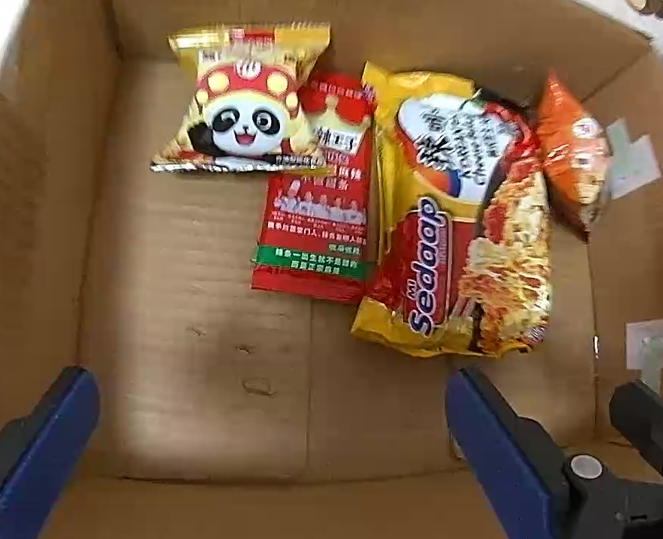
For the spot at pixel (37,112) and the spot at pixel (337,334), whose distance to the camera is larger? Answer: the spot at pixel (337,334)
I want to know how far the spot at pixel (378,433) is from the camera. Answer: 234 millimeters
Quick one: how much further out is the spot at pixel (37,293) than the spot at pixel (604,483)? Answer: 89 millimeters
